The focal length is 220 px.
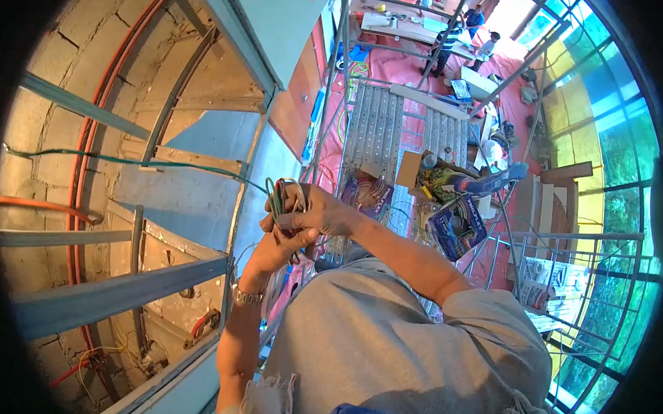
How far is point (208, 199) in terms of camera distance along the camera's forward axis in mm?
1452

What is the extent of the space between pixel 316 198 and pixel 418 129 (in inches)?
173.77

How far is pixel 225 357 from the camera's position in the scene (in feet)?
0.97

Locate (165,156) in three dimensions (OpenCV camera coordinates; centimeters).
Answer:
(-60.4, -18.2, 61.2)

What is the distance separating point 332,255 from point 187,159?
1.14 m

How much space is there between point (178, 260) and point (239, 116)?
1.40 meters

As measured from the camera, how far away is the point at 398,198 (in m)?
2.82

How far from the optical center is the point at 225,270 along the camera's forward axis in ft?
1.75

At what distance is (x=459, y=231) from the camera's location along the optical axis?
1.03m

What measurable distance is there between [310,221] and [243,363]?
30.6cm

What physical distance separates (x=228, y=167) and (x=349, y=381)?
60.2 centimetres

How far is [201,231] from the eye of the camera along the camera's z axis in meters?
1.49

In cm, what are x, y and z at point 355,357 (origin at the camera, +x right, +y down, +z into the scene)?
(2.8, 17.9, 21.4)

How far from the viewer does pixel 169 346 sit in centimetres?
54.5

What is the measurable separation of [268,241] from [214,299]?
1.356 feet

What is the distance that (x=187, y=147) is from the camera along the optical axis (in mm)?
1298

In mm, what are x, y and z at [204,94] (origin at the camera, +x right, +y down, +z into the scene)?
(-462, -407, 623)

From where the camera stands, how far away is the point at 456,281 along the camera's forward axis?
35.6 centimetres
